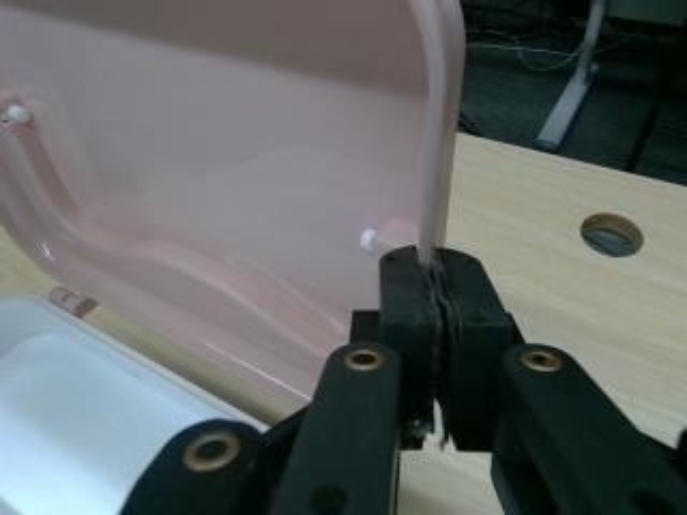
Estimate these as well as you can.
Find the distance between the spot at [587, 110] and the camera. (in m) About 1.440m
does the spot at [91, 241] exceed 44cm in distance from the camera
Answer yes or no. No
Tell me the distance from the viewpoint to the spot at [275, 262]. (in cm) About 19.3cm
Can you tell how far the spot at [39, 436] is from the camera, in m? About 0.218m
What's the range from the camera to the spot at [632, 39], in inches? About 63.6in
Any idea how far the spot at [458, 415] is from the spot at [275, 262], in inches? About 5.0in
